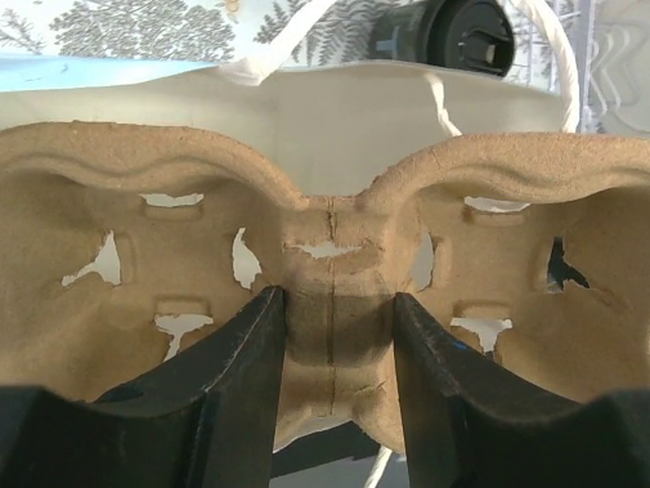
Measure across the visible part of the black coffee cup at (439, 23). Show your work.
Physical size ≈ 10.7 cm
Edge pixels: (382, 15), (512, 34)
Apparent size = sqrt((512 - 382)^2 + (34 - 15)^2) = 131 px
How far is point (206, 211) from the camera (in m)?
0.16
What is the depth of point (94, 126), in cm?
12.3
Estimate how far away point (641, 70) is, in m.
0.52
